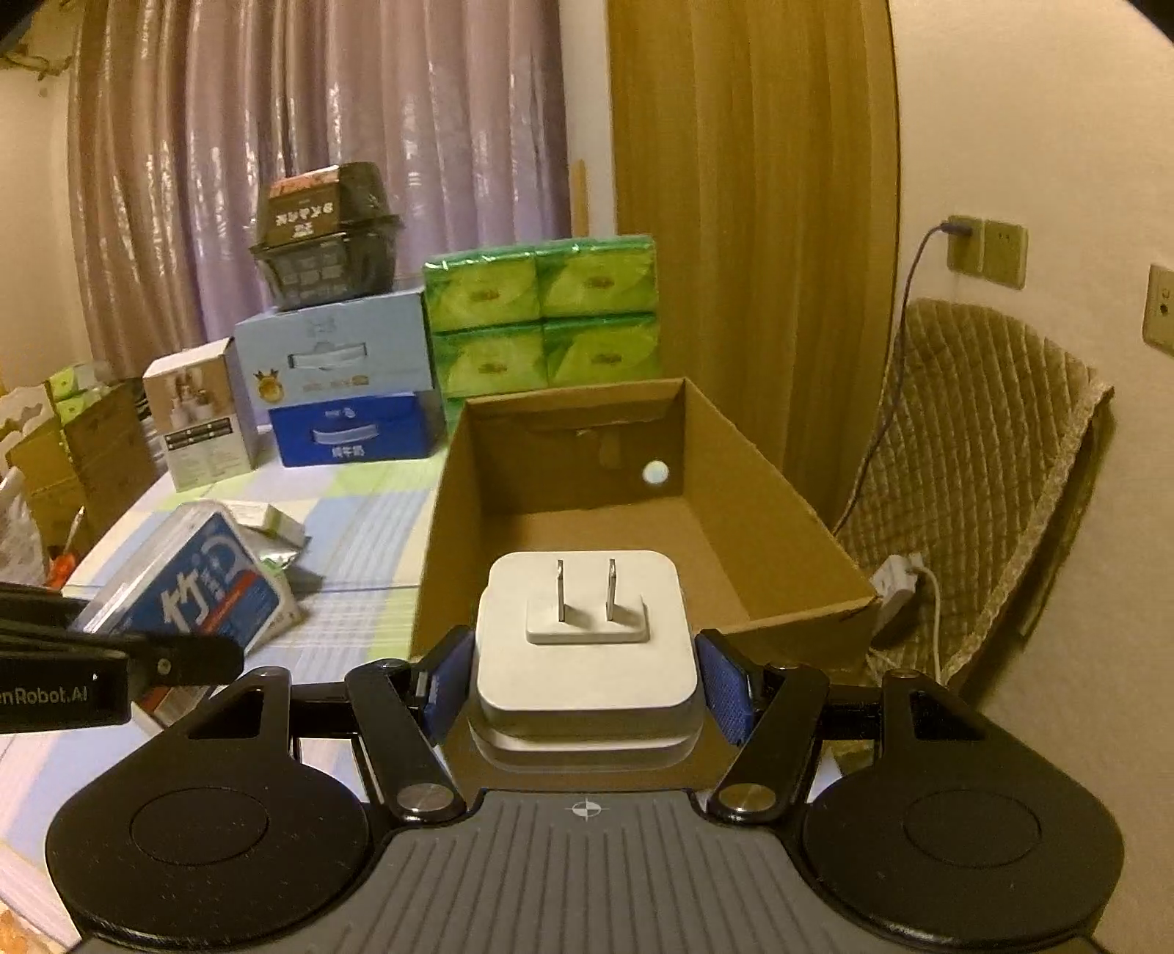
Q1. Swinging the camera to the left, is the cardboard box at [365, 346] lost from view earlier or later than the middle of the current shot?
A1. Later

Q2. To set a sponge in the opposite half of the image from the cardboard box at [365, 346], should the robot put it in the right or left half?
A2. Right

Q3. Would a sleeve tailored to the cardboard box at [365, 346] be too loose on the white adapter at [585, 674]?
A3. Yes

